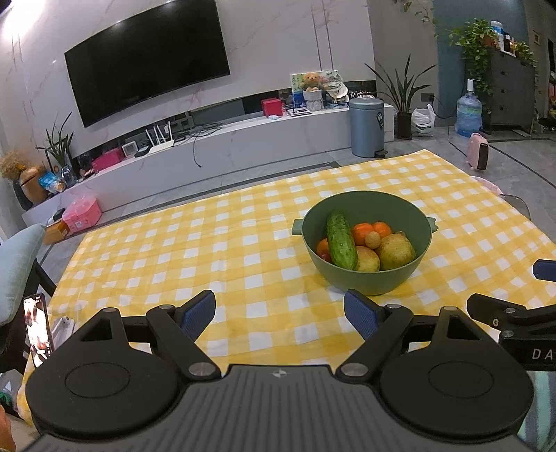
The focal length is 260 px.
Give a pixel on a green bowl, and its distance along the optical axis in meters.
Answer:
(389, 278), 0.300 meters

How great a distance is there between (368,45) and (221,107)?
132.2 centimetres

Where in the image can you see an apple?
(366, 259)

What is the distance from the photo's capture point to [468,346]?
0.059 m

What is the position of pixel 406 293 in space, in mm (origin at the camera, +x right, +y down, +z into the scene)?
(190, 90, 348)

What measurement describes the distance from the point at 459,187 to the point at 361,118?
120.8 cm

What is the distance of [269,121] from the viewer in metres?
1.696

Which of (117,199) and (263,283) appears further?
(117,199)

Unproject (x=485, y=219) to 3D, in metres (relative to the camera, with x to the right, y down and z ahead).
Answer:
(0.453, -0.029, 0.433)

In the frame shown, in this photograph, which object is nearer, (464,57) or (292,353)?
(292,353)

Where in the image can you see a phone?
(38, 331)

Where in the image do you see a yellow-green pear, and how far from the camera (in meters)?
[396, 251], 0.343 meters

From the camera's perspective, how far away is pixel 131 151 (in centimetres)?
177.6

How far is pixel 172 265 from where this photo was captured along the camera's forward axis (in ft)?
1.600

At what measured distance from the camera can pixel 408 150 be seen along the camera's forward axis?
1.753 metres

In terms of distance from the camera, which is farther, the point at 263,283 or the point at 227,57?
the point at 227,57

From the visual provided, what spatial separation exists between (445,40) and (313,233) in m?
2.701

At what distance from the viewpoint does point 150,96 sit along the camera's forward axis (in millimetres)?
1524

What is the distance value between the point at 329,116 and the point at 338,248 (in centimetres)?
166.4

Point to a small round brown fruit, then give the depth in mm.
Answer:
[374, 239], 363 mm

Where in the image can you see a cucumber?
(342, 241)

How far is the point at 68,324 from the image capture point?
0.372 meters

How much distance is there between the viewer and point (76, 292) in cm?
45.6
